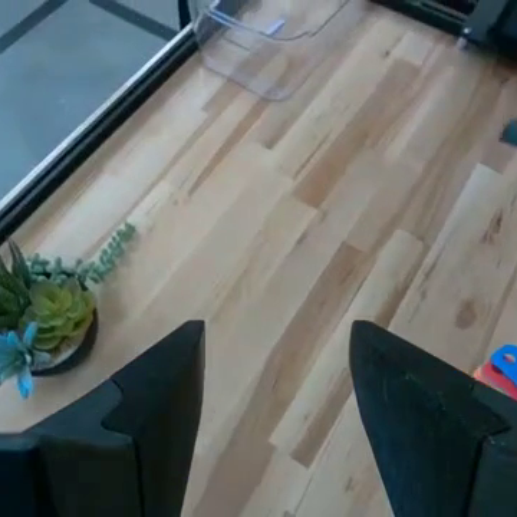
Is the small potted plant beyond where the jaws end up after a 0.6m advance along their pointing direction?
No
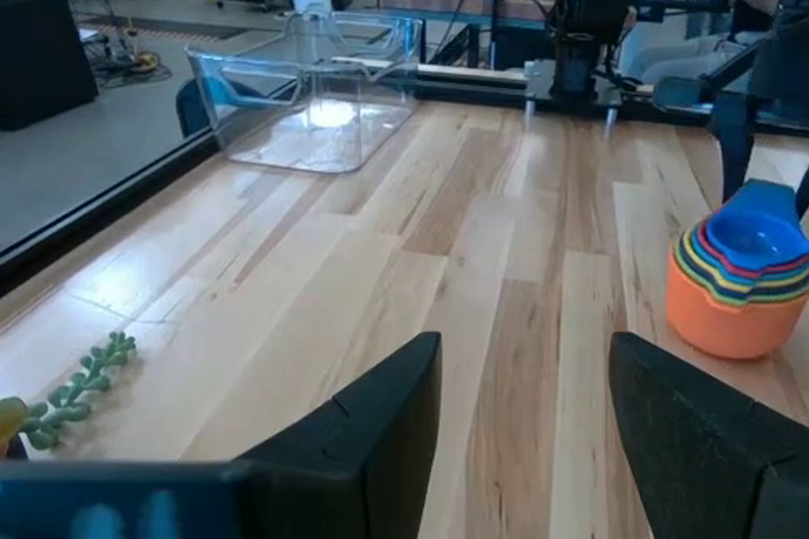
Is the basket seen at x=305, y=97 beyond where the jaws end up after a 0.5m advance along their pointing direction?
No
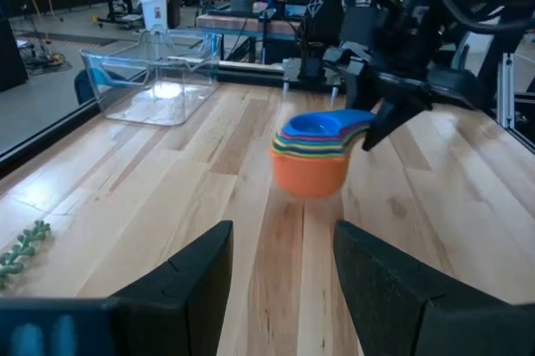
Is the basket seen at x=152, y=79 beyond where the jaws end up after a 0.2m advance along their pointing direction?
Yes
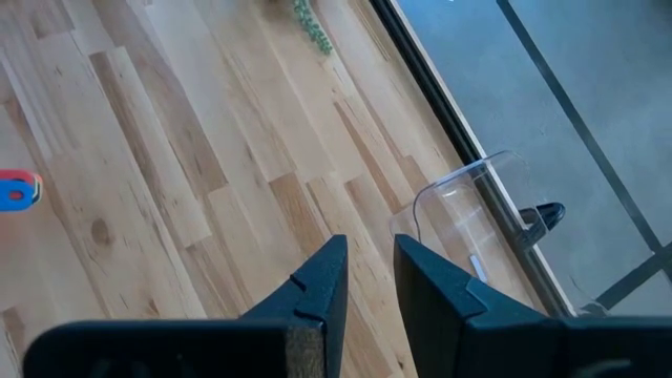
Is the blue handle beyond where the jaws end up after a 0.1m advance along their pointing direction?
Yes
